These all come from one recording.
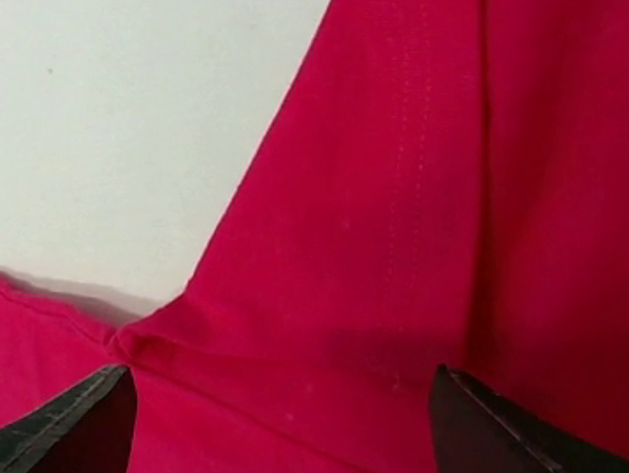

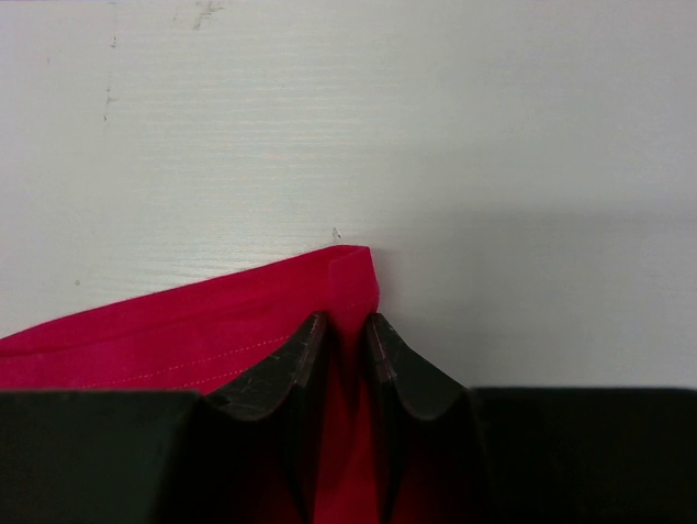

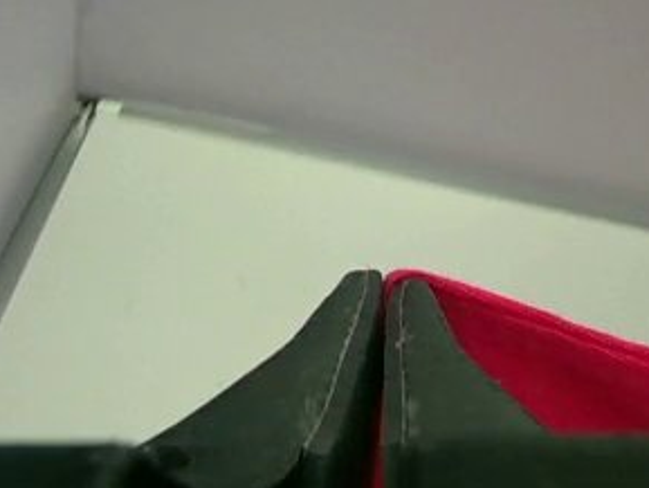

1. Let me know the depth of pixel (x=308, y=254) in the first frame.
Around 18.8 centimeters
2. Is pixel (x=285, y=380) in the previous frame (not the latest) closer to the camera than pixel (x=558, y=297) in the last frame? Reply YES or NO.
YES
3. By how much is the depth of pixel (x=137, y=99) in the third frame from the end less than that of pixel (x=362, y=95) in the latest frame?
72.2 centimeters
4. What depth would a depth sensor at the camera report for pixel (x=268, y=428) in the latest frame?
Around 8.3 centimeters
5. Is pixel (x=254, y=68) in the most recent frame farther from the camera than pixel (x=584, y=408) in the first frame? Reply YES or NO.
YES
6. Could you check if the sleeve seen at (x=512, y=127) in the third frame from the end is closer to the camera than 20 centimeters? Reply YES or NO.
YES
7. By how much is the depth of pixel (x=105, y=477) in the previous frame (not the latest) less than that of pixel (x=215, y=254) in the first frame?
17.7 centimeters
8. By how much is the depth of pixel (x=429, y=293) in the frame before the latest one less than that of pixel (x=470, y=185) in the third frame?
85.8 centimeters
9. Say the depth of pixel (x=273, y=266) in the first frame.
Around 19.6 centimeters
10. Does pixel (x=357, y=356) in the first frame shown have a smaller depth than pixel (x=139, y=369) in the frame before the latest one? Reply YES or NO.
NO
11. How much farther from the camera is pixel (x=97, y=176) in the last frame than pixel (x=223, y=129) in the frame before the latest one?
76.3 centimeters
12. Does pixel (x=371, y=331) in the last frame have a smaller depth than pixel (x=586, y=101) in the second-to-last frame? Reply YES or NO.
YES
